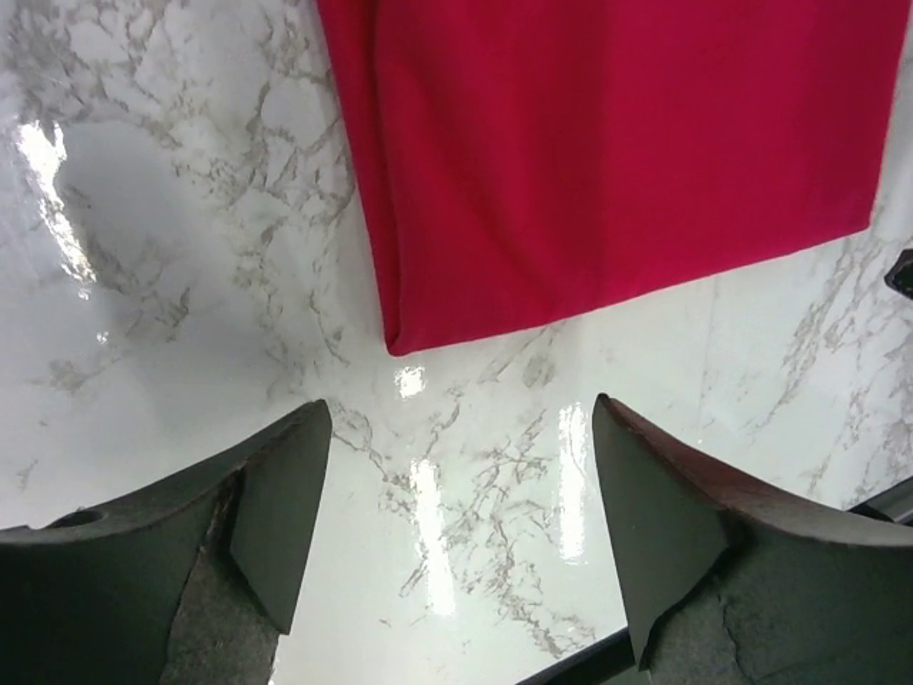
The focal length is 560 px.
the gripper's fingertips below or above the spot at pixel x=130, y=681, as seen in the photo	Above
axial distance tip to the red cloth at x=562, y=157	5.5 cm
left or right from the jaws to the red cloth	Right
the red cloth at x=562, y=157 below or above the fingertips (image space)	Above
